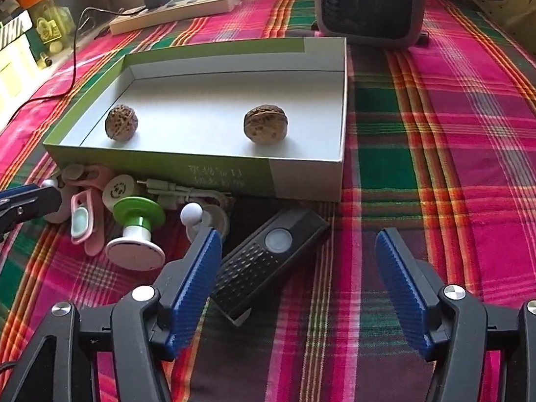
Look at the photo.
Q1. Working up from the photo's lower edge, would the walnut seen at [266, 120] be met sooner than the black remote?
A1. no

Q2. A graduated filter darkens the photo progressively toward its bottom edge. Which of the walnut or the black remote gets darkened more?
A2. the black remote

